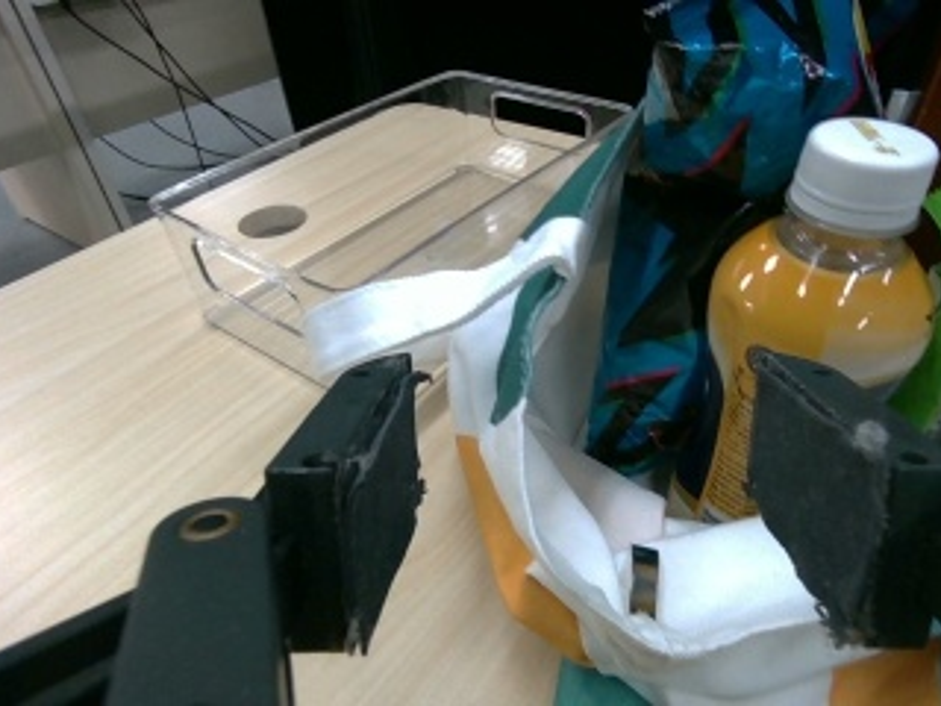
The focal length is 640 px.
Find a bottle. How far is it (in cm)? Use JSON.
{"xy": [818, 295], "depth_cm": 16.4}
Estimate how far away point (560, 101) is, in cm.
45.0
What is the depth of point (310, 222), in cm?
47.0
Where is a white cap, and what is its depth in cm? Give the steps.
Pixel: (866, 169)
Edges: (801, 154), (924, 195)
Size in pixels = √((924 − 801)² + (195 − 154)²) = 130 px
Real size ≈ 3.0 cm
Depth = focal length × real size ÷ size in pixels = 640 × 3.0 ÷ 130 = 14.8 cm
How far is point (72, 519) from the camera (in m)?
0.272
